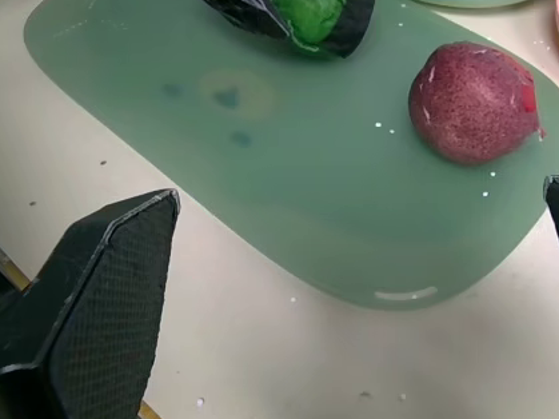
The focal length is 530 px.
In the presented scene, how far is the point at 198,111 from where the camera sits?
28.0 centimetres

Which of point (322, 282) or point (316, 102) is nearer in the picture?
point (322, 282)

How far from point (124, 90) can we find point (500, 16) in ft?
0.817

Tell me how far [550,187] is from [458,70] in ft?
0.501

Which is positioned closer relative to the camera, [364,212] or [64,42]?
[364,212]

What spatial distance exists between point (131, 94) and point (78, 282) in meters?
0.239

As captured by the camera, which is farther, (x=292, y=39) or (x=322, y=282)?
(x=292, y=39)

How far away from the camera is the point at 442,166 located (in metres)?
0.260

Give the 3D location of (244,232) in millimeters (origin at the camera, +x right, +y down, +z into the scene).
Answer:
(-15, 10, 237)

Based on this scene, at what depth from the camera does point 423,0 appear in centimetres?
34.3

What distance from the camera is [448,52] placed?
23.7 cm

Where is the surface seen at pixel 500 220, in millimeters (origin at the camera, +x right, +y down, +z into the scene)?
(103, 5, 241)

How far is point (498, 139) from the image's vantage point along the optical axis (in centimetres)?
23.2

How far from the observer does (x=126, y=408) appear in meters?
0.078

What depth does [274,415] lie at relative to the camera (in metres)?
0.193

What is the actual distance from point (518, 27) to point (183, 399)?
0.303 metres

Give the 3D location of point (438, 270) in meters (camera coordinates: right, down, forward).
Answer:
(0.068, 0.026, 0.226)

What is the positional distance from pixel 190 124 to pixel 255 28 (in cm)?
6.1

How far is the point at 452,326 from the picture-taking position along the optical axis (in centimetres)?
21.2

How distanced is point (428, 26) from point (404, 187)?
0.138m

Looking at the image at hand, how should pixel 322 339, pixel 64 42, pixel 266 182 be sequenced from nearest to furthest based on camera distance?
pixel 322 339 < pixel 266 182 < pixel 64 42

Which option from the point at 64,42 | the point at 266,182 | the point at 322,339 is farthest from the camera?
the point at 64,42

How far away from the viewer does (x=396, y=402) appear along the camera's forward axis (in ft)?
0.642
